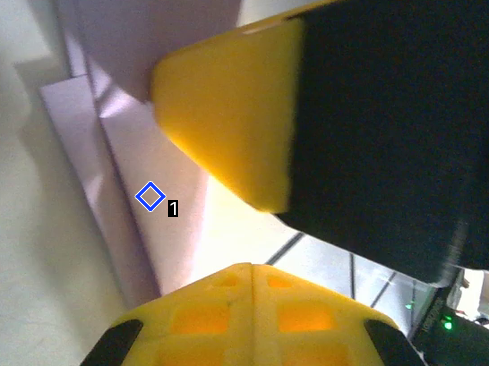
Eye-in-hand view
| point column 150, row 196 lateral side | left |
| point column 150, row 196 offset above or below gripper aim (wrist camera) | up: 2.4 cm |
